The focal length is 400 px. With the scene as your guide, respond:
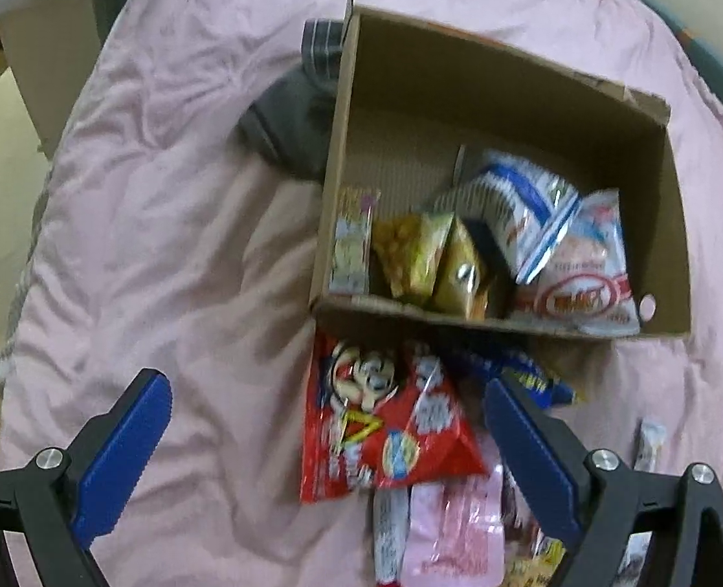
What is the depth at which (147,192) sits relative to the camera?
0.28 m

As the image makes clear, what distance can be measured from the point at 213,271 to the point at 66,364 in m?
0.12

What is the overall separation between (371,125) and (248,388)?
0.724ft

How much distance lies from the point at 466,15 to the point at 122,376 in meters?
0.74

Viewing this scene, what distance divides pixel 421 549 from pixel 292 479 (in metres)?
0.08

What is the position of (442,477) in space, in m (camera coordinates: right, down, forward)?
(0.046, 0.101, 0.201)

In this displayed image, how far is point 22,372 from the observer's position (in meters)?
0.19

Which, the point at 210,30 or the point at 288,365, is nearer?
the point at 288,365

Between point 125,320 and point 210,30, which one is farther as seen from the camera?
point 210,30

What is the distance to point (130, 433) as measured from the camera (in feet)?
0.26

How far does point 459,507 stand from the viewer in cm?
20.7

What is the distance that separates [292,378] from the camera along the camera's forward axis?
236 mm

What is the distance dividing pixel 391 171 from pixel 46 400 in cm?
29.5

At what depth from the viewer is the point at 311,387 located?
0.21 metres

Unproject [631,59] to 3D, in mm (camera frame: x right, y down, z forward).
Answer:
(671, -539, 673)

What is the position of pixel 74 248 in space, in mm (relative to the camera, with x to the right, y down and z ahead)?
(-215, -30, 243)

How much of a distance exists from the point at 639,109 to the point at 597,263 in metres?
0.14

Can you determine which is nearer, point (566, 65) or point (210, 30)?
point (210, 30)

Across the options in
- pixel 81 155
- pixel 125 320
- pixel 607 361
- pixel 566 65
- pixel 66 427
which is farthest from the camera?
pixel 566 65

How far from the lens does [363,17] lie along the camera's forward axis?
206mm

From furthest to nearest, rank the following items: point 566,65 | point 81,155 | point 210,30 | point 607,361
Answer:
point 566,65
point 210,30
point 607,361
point 81,155

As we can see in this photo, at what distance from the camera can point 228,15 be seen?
360 mm

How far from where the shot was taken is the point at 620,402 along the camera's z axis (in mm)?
277
